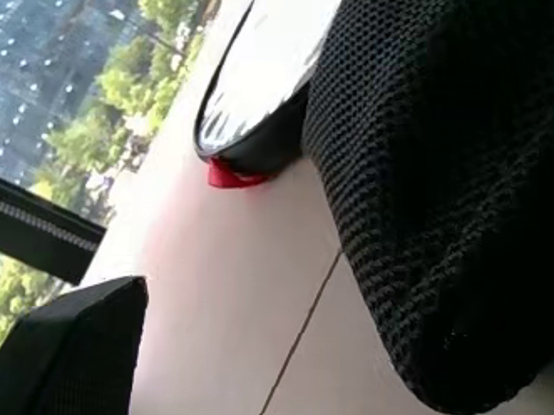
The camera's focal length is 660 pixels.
pixel [338, 42] vs the pouch near [543, 104] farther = Pixel [338, 42]
relative depth pixel [432, 251] wrt pixel [32, 345] = 3.5 cm
pixel [14, 368] camera range = 6.6 cm
range to pixel [303, 86] = 21.3 cm
range to pixel [173, 114] = 71.3 cm
pixel [129, 355] depth from viewpoint = 9.6 cm
